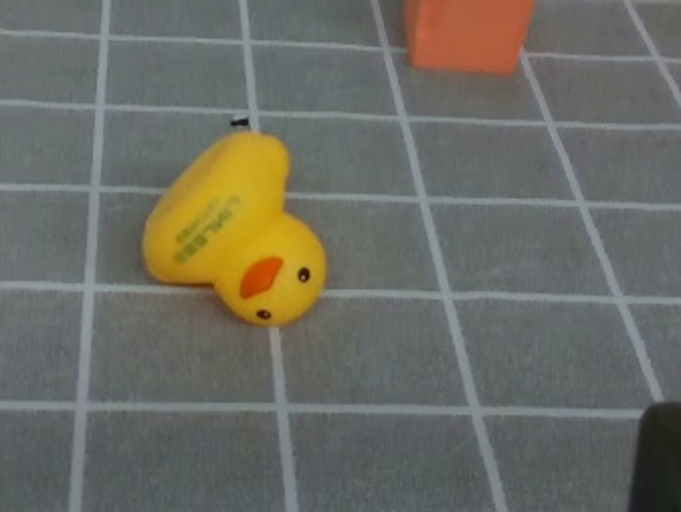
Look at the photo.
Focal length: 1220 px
Depth to point (37, 442), please. Tell me briefly.
28.9 centimeters.
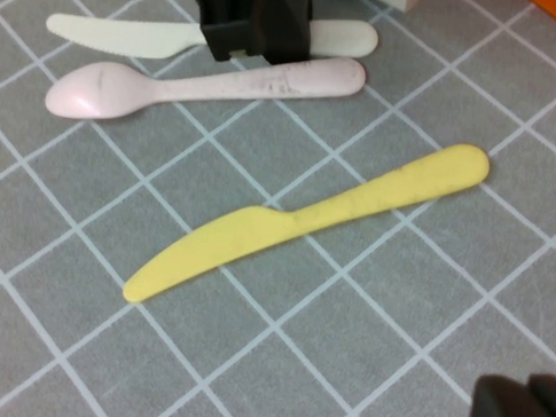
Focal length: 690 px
Depth to point (102, 54), please. Tell me briefly.
37.7 centimeters.
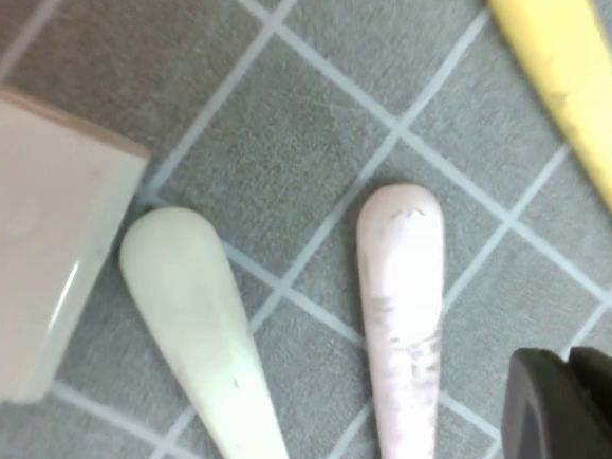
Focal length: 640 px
Depth to point (318, 265), please. Tell me briefly.
17.7 centimeters.
